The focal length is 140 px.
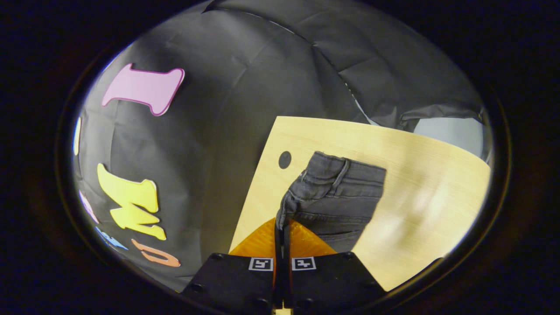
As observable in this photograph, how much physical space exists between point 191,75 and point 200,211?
0.521 metres

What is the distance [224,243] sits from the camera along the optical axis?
0.562 meters

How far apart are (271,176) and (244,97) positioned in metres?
0.312

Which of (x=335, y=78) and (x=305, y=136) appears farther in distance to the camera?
(x=335, y=78)

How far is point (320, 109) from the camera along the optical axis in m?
0.533

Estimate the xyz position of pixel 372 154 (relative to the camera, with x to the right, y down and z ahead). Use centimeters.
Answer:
(15.7, -1.3, 20.4)

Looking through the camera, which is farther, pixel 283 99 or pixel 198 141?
pixel 283 99

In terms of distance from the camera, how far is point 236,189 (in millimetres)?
509

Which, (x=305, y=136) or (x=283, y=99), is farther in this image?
(x=283, y=99)

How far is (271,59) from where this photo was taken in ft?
1.212

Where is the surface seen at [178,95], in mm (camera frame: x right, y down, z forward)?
(-284, -206, 272)

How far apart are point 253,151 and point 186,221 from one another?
0.415 metres

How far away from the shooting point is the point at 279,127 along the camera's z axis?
0.482 meters

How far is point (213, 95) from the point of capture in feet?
1.120

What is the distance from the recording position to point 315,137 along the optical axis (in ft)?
1.093

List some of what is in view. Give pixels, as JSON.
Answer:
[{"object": "table", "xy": [428, 175]}]

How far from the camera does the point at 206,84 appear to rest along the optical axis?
31.3cm

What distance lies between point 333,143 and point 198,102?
384 mm
